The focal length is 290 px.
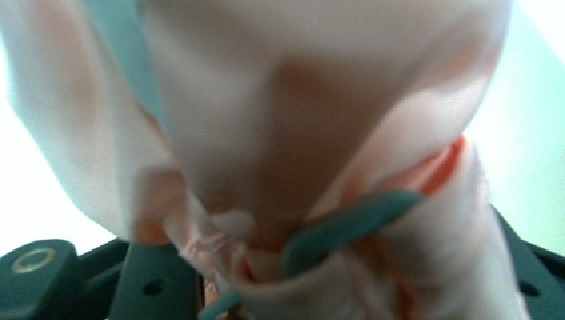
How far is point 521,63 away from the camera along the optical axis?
0.248 meters

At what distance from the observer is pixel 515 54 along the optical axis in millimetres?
249

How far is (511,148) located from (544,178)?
1.27 inches

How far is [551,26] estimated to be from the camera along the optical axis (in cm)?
25.8

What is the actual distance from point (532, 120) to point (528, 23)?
0.095 meters

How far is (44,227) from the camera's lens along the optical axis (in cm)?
19.1

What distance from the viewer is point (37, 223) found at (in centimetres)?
19.2

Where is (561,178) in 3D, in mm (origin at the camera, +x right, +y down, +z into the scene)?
(217, 14, 224)

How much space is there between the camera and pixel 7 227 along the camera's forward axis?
19.0cm

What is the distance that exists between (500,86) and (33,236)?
0.368 m

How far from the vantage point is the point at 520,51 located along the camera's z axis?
251 millimetres

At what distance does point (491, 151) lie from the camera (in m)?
0.225

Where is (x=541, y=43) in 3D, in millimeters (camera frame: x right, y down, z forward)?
(228, -103, 254)

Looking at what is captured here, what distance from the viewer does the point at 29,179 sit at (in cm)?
20.0

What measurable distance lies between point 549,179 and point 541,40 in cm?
12.6

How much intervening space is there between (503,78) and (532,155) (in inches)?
2.70

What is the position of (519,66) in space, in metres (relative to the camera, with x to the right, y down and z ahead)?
(0.203, -0.081, 0.247)
